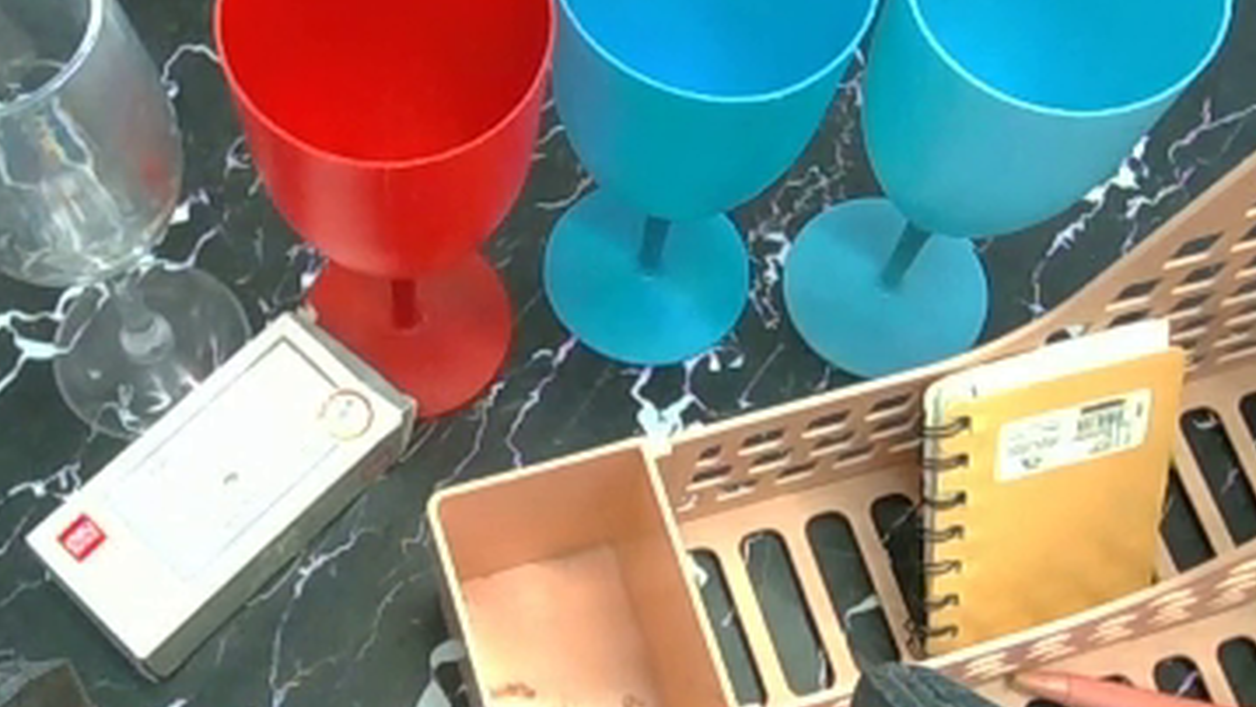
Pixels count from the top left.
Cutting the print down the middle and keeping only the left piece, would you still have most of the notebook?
No.
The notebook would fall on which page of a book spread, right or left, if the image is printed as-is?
Right.
